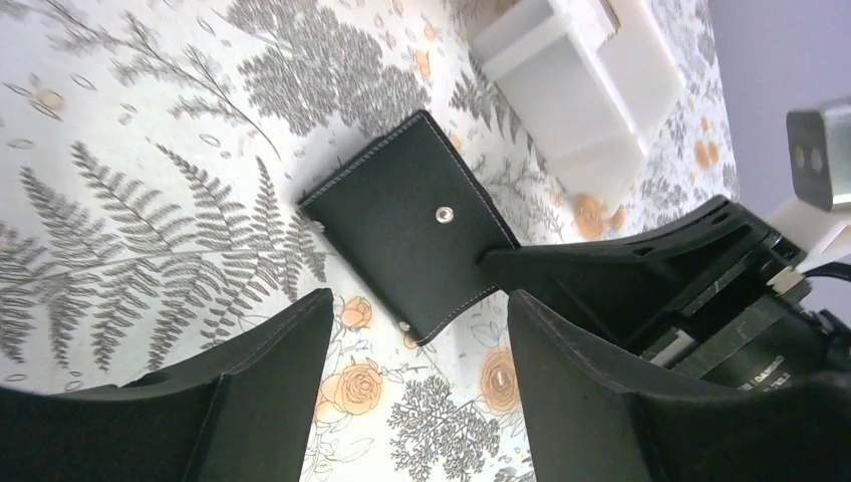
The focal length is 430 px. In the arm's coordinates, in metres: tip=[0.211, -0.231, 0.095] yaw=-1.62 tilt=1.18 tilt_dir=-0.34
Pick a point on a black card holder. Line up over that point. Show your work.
Black card holder: pixel (402, 210)
Where the gripper would land: (321, 313)
Gap right in the picture ≈ 0.027 m
Gap up in the picture ≈ 0.052 m
Picture right, in the arm's axes = (cos(yaw), sin(yaw)) = (cos(-1.62), sin(-1.62)) = (-0.049, -0.999)
Picture up, in the arm's axes = (-sin(yaw), cos(yaw)) = (0.999, -0.049)
Move = gap right × picture right + gap up × picture up = 0.027 × (-0.049, -0.999) + 0.052 × (0.999, -0.049) = (0.051, -0.030) m
New position = tip + move = (0.211, -0.231) + (0.051, -0.030) = (0.262, -0.261) m
Length of the move = √(0.051² + (-0.030)²) = 0.059 m
Lined up before moving (within 0.02 m)? 0.059 ≥ 0.02, so no
